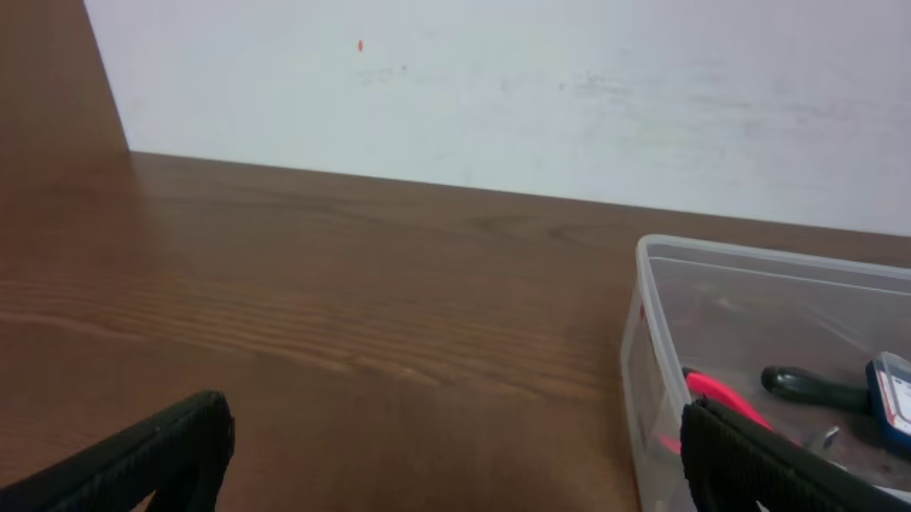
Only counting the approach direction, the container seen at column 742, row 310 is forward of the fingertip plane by 21.0cm.
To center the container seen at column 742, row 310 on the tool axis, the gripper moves 20.5cm right and 10.9cm down.
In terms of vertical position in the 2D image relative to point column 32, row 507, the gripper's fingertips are further up.
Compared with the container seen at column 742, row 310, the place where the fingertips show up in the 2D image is lower.
